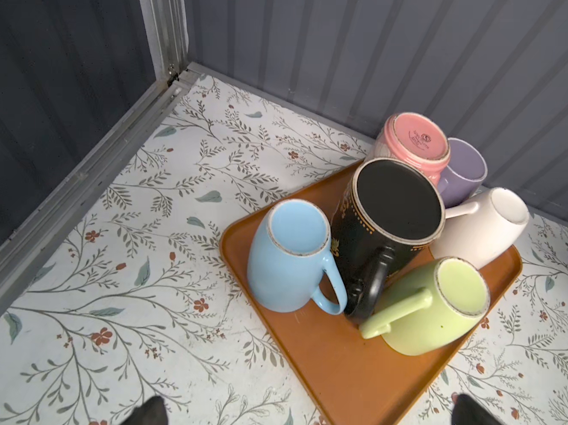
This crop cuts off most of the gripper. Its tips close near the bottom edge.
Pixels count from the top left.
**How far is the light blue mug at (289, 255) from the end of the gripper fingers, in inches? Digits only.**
6.0

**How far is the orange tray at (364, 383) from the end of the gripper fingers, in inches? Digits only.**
9.4

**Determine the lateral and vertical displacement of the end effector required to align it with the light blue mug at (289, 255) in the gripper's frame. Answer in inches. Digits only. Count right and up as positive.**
[-0.5, -1.0]

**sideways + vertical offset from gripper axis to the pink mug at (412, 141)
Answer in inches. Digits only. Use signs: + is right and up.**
[4.9, 1.6]

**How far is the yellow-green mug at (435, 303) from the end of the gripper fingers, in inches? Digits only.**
8.0

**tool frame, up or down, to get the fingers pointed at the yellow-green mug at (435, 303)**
down

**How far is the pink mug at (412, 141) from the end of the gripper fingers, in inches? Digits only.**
12.5

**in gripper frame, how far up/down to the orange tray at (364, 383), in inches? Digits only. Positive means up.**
-6.8

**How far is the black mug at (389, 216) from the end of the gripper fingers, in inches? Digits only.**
8.4

